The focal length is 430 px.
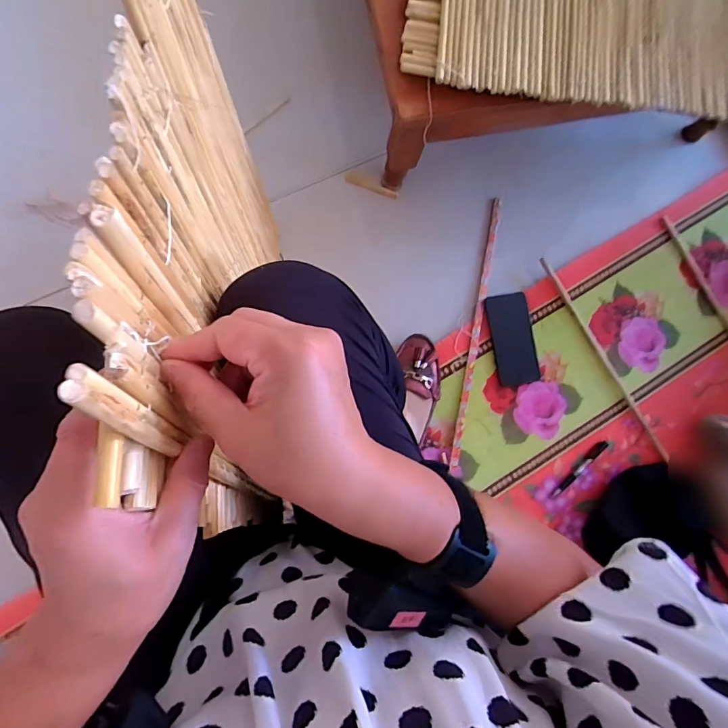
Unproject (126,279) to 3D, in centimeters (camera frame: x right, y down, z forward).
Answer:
(-10.9, -3.9, 19.6)

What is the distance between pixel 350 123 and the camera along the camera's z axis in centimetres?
92.3

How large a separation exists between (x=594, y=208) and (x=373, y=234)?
0.43 metres

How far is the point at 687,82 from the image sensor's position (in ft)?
1.69

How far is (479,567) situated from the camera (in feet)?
0.81

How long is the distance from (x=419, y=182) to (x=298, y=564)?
67.7 centimetres

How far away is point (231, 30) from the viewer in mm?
1018

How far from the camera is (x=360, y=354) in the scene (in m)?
0.34

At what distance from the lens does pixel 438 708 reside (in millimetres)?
209

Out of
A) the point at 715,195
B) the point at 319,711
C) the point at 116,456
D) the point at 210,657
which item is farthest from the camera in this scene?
the point at 715,195

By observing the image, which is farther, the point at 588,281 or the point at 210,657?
the point at 588,281

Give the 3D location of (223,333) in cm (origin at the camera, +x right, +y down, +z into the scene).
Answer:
(-6.6, -1.4, 20.0)

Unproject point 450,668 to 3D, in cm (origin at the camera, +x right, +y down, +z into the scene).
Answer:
(4.7, 16.6, 23.2)

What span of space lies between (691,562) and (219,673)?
0.81 metres

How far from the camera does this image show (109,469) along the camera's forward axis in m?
0.18

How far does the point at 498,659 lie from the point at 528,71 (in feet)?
2.03

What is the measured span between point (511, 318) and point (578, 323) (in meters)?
0.12

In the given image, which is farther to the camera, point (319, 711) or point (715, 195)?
point (715, 195)

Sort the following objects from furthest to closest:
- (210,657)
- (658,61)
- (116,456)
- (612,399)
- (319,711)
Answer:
(612,399) → (658,61) → (210,657) → (319,711) → (116,456)

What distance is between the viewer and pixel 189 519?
218 millimetres

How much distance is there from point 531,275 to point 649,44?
346 millimetres

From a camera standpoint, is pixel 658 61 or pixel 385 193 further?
pixel 385 193

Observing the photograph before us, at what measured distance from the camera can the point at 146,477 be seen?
0.21 m
